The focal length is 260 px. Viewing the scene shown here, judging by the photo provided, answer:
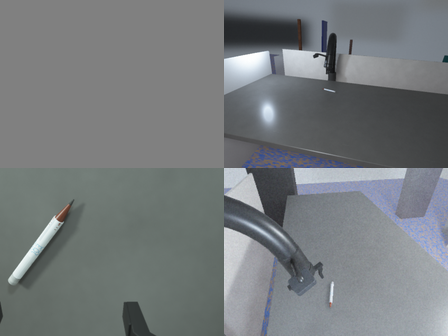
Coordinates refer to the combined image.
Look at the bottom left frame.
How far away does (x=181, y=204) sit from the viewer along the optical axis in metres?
0.232

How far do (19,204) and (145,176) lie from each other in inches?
5.20

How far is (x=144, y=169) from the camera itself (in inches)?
9.01

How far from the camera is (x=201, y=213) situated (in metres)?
0.231

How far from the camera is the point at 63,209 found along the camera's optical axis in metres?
0.248

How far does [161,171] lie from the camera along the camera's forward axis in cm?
22.7

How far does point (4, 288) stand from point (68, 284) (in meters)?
0.085

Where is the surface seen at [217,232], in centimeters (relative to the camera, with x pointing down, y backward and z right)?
(-1.7, -23.3, 9.1)

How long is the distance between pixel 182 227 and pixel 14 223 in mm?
172

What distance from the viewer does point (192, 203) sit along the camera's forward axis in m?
0.230

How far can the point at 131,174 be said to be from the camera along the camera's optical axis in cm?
23.2

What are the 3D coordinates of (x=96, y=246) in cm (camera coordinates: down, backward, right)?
(-0.6, -26.1, -1.6)

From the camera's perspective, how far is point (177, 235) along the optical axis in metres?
0.241

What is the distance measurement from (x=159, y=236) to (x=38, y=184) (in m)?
0.130

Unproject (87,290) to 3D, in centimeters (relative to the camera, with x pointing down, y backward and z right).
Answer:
(4.2, -27.9, -2.6)

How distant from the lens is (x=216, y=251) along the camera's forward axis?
238 mm
